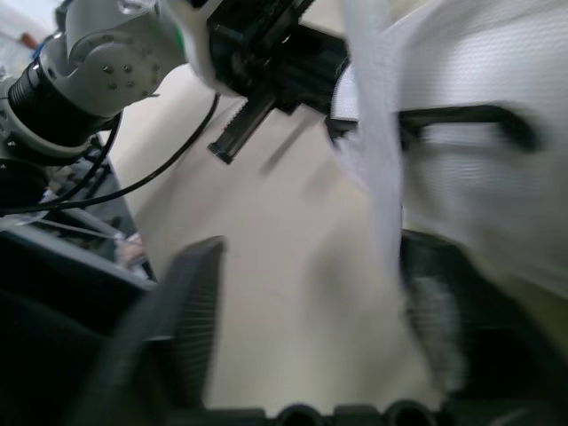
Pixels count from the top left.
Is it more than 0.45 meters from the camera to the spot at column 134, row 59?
nope
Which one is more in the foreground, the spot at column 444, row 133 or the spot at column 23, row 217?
the spot at column 444, row 133
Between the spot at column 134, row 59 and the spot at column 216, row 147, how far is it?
0.079 meters
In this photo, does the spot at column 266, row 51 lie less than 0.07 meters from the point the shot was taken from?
nope
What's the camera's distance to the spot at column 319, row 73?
0.155 meters
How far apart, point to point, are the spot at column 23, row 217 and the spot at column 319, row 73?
0.249 meters
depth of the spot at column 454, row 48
0.078 meters
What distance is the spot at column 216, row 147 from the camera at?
0.168 meters
